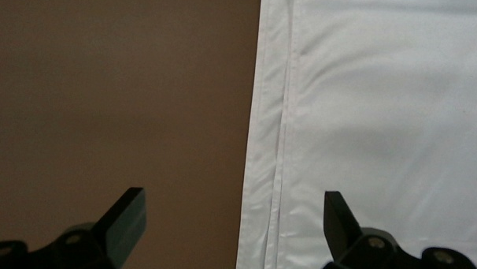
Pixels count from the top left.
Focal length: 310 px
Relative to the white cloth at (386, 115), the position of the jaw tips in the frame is lower.
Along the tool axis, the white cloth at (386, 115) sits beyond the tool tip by 9.8 inches.
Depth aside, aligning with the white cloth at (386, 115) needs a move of 7.4 inches to the right and 0.2 inches up.
